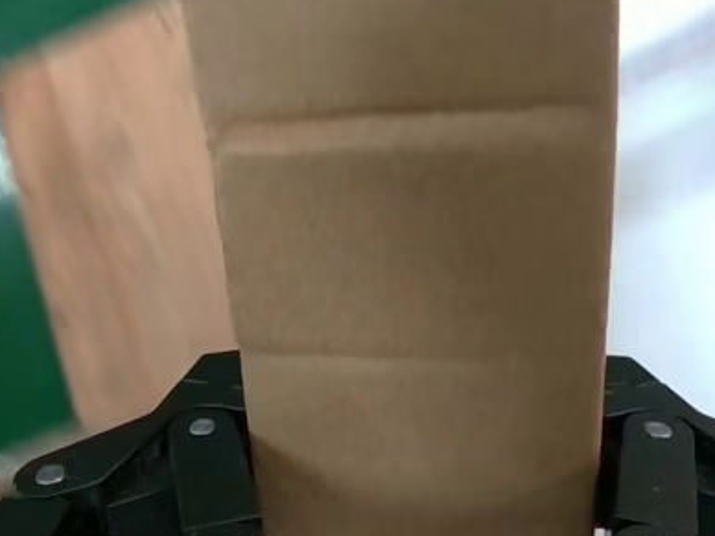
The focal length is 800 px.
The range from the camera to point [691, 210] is 50.8 cm.
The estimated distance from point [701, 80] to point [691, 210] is 8.1 cm.
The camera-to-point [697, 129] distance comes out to 50.8 cm.
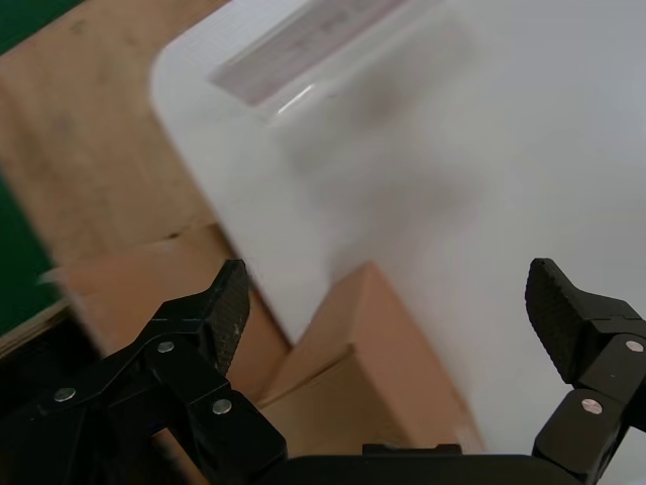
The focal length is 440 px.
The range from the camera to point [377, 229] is 39.0 cm.
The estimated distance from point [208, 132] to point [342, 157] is 11.9 cm.
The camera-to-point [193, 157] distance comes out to 39.5 cm.
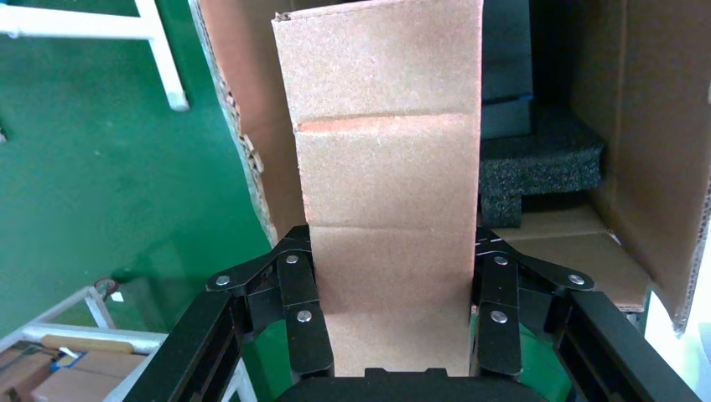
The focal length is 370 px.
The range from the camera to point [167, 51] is 112.3 cm.
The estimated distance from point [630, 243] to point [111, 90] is 151.1 cm.
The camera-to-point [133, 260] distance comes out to 165.7 cm.
